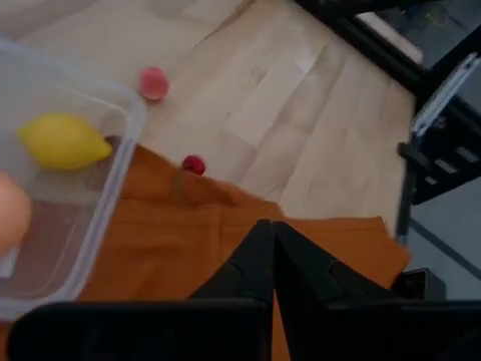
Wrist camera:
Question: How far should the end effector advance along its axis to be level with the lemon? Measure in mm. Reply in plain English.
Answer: About 134 millimeters along the axis.

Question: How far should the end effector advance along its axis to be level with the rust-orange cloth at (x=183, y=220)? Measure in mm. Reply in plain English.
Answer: About 153 millimeters along the axis.

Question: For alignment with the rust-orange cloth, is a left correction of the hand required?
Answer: yes

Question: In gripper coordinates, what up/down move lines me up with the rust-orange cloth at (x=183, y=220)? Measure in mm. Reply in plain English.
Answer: Shift 68 millimeters down.

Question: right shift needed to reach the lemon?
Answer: no

